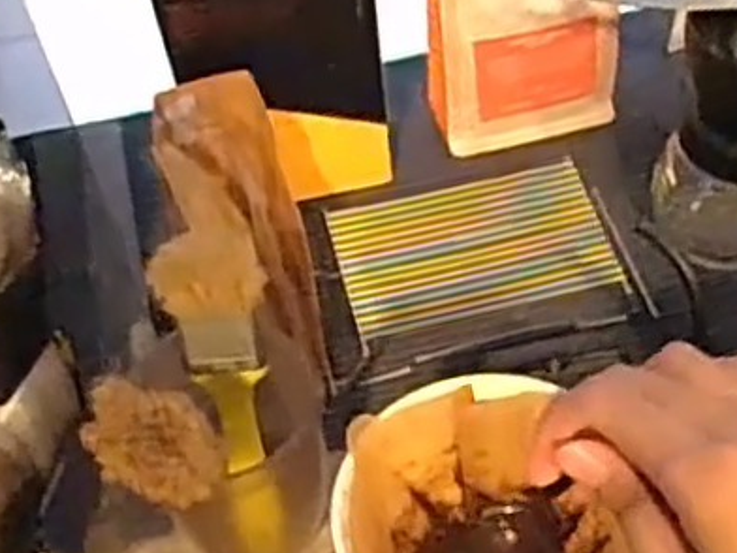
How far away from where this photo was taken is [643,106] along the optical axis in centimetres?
79.3

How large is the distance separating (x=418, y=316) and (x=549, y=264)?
0.08 m

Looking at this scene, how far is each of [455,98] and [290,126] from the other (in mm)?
109

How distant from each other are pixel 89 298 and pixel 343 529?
402mm

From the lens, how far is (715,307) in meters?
0.68

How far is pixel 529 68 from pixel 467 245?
121 mm

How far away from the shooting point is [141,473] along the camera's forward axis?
1.444 ft

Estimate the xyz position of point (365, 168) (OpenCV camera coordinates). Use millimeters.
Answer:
(0, -65, 723)

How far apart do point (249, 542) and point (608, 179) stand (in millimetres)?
333

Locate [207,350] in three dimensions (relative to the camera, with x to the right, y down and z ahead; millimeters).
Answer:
(-71, 34, 519)

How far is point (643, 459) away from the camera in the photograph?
332 millimetres

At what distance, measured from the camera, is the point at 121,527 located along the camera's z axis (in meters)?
0.60

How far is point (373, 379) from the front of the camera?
0.65m

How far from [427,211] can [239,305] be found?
21.4 centimetres

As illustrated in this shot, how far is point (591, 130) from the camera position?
0.74 meters

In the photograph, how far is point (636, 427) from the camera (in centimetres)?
33.6

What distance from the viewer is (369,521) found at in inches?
16.59

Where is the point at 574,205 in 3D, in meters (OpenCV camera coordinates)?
(0.121, -0.040, 0.667)
